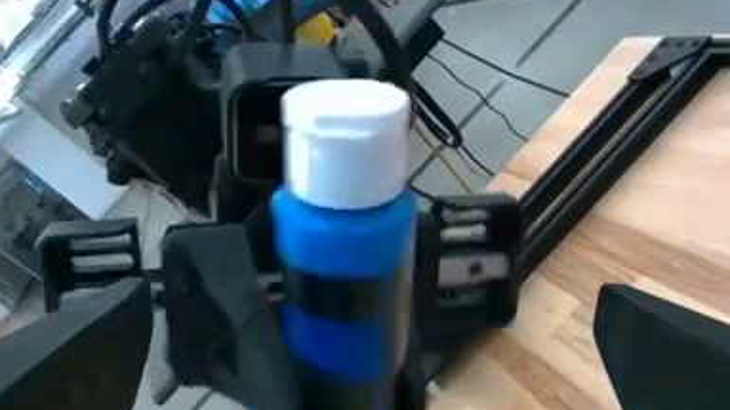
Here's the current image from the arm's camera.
**point (103,384) further than 4 centimetres from cam**
Yes

**what is distance of point (690,283) to the camera
Report lengths in centimeters. No need to be exact. Say it as you would aloud.**
Forty-eight centimetres

**Please tell me the depth of point (700,119) as seen from the camera. Report lengths in centimeters. No need to be exact. Say it as you would aloud.**
Fifty-nine centimetres

**Which of these is closer to the viewer: point (486,382) or point (559,25)?**
Point (486,382)

**Could you estimate how far point (446,16) is from the camera in centimeters? No need to be exact. Say it as you would aloud.**
Four hundred forty-two centimetres

